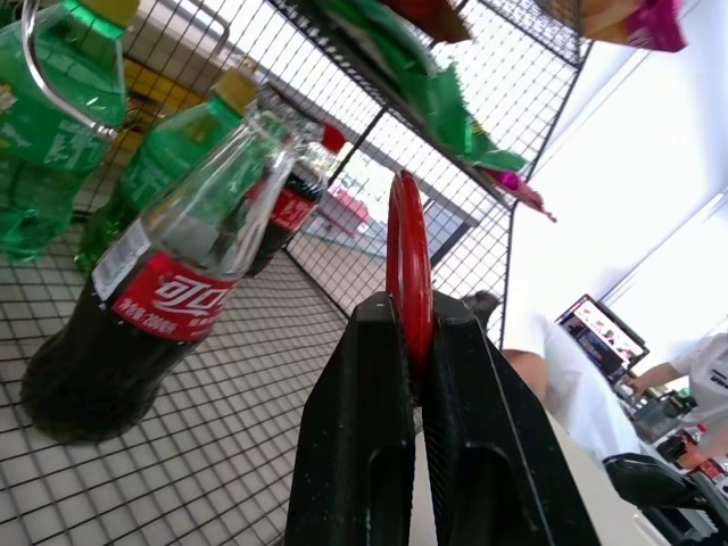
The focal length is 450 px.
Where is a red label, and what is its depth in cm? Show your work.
Position in the image: (171, 302)
Edge pixels: (131, 282), (216, 316)
Span in pixels = √((216 - 131)² + (316 - 282)²) = 92 px
True span ≈ 3.7 cm
Distance from the camera = focal length · true span / span in pixels = 450 · 3.7 / 92 = 18.1 cm
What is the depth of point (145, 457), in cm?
22.3
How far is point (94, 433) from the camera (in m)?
0.211
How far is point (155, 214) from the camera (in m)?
0.173
